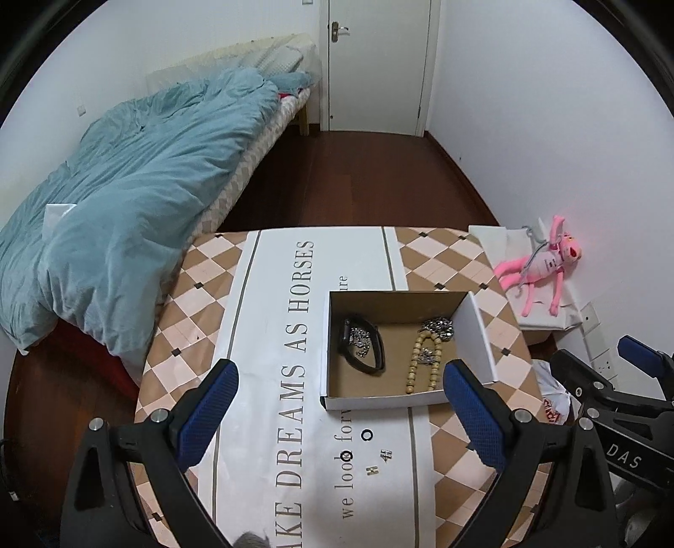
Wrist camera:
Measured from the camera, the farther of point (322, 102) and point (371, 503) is point (322, 102).
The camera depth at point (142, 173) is 13.4 inches.
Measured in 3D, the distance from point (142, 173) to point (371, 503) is 23.8 inches.
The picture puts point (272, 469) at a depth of 8.7 inches.
